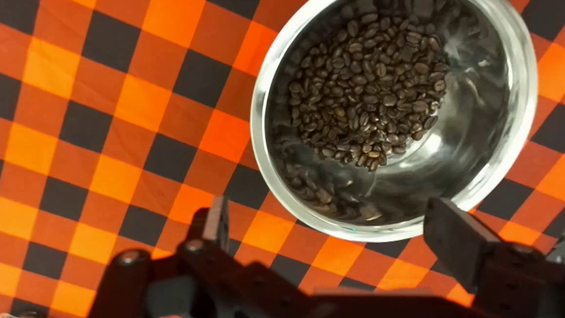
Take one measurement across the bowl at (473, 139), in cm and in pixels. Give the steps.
Real span ≈ 20.0 cm
Edge pixels: (250, 117), (533, 117)
Apparent span = 533 − 250 = 283 px
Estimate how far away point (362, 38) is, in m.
0.276
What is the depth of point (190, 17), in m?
0.293
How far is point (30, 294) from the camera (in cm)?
39.2
